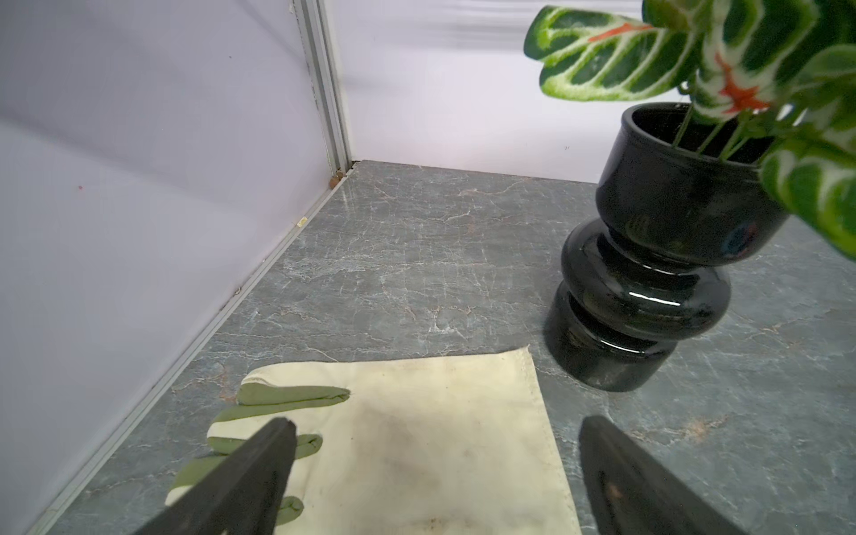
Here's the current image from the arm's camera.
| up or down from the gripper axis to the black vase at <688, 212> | up |
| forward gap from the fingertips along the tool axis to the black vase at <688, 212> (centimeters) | 8.1 |
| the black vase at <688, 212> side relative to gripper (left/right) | right |
